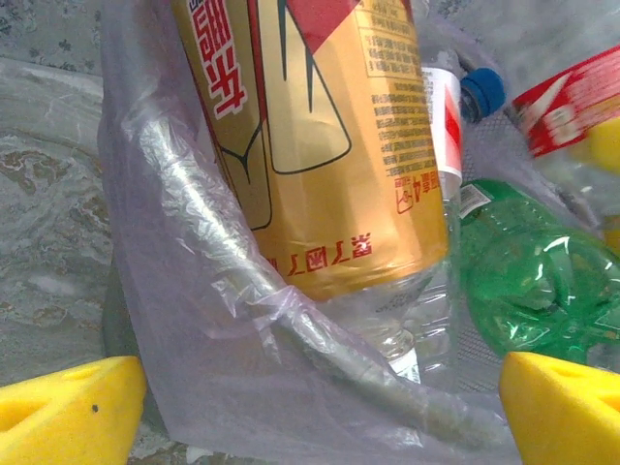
**depth check: the orange bottle located at x=329, y=145 beyond the green bottle located at x=533, y=281? (Y/N)**
N

**Tell me the distance from the viewpoint to point x=134, y=392. Give it in m.**
about 0.089 m

**Quick sanity check: point x=344, y=244 more than 0.07 m out from the camera? (Y/N)**
Y

**Say the depth of point x=417, y=77. Give it in m.**
about 0.109 m

